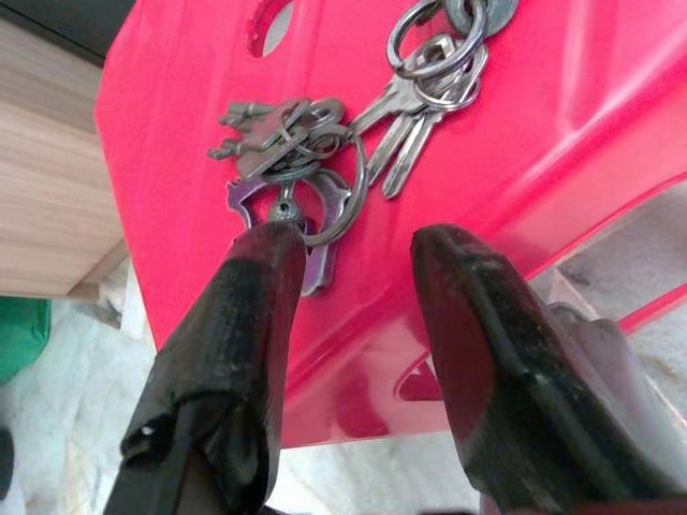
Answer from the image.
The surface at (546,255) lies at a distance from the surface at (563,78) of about fifty-eight millimetres.
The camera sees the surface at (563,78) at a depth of one hundred four millimetres.
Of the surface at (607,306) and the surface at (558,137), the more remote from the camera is the surface at (607,306).
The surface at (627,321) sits four hundred nine millimetres from the camera.
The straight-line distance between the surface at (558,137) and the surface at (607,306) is four hundred fifty-three millimetres.
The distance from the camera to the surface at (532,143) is one hundred six millimetres.
